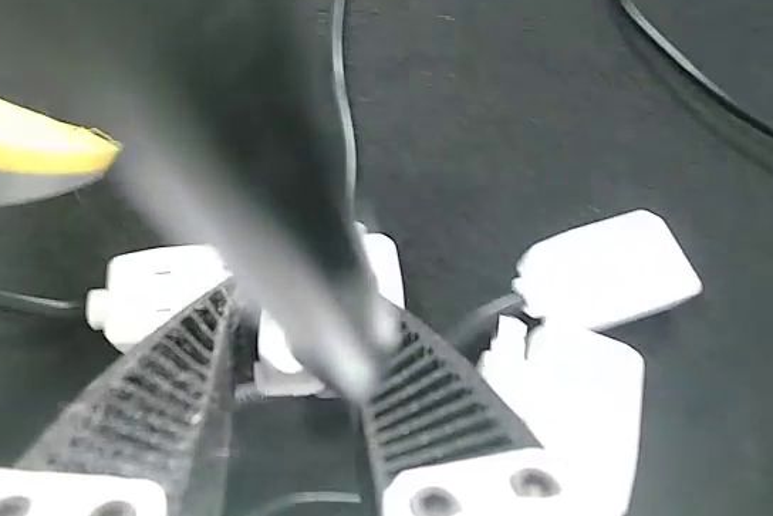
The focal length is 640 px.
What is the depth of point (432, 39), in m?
0.261
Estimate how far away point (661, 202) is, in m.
0.237
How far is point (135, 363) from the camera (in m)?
0.095
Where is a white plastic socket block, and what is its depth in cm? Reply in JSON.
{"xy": [614, 270], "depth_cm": 20.8}
